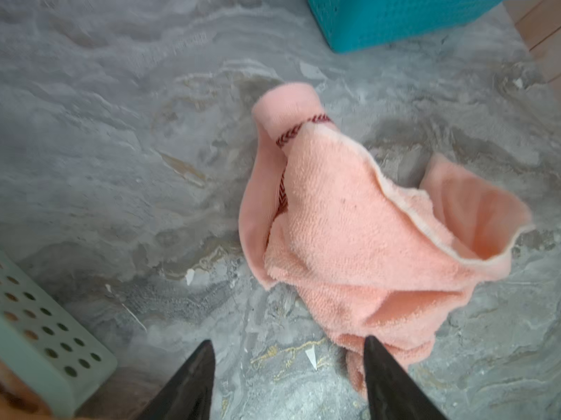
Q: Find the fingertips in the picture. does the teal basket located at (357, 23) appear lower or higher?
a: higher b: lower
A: a
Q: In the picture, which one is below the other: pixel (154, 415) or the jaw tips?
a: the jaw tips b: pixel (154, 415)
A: b
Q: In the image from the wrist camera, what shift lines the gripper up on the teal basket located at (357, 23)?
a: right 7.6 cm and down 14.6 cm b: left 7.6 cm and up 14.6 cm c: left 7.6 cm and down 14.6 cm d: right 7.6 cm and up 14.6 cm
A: d
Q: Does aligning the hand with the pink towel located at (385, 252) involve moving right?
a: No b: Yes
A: b
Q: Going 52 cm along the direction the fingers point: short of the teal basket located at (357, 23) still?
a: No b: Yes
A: a
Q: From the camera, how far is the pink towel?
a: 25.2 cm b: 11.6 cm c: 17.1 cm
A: c
